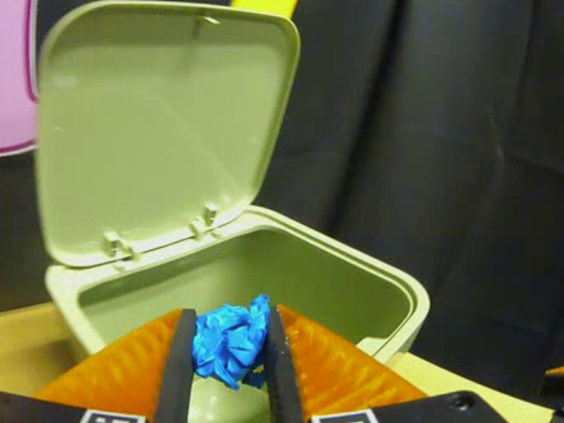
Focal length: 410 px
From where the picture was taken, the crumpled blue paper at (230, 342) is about 14 centimeters away.
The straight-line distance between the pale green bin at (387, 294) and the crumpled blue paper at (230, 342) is 18 centimeters.
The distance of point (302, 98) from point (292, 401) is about 54 centimeters.
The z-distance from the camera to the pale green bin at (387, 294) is 28 centimeters.
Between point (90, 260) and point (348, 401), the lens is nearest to point (348, 401).
